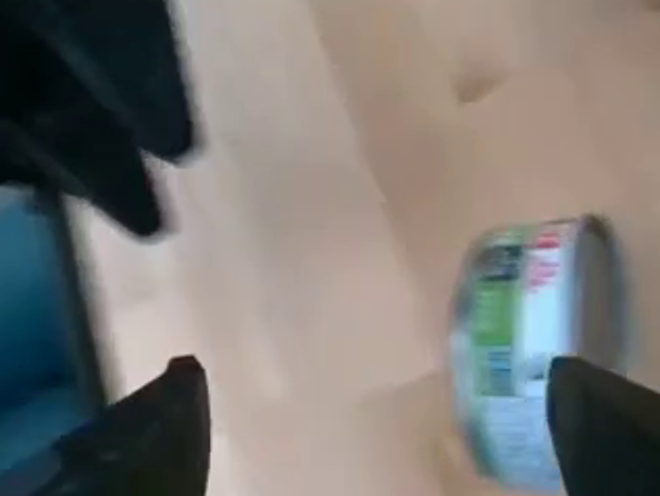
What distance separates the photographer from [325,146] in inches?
12.34

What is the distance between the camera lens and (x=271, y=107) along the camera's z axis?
33.3 cm

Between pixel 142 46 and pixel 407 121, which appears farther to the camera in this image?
pixel 407 121

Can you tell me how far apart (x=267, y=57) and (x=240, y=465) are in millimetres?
200

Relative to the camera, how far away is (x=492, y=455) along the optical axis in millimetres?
188

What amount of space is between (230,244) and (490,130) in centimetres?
13.9

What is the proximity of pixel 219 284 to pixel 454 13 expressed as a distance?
0.546ft

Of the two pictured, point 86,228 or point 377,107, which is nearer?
point 377,107

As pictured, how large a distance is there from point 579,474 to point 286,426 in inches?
8.82

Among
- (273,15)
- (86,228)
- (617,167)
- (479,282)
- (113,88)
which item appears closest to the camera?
(113,88)

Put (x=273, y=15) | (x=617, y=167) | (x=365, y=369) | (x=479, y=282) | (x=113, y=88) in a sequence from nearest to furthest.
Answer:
(x=113, y=88) → (x=479, y=282) → (x=617, y=167) → (x=365, y=369) → (x=273, y=15)

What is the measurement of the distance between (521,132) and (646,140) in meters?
0.04

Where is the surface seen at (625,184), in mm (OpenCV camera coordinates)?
(106, -23, 244)

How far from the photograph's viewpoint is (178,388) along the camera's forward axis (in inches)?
3.51

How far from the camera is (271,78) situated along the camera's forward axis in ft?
1.10

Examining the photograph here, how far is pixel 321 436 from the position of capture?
30.0cm

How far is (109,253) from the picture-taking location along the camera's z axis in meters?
0.38

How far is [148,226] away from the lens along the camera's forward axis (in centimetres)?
20.9

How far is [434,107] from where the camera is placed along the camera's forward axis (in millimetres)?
287

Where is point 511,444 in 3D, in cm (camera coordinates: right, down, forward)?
(5.0, 5.4, 18.3)

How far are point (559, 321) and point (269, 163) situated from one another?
0.19m

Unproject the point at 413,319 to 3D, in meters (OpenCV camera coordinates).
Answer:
(0.035, 0.030, 0.282)

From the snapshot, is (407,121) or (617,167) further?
(407,121)
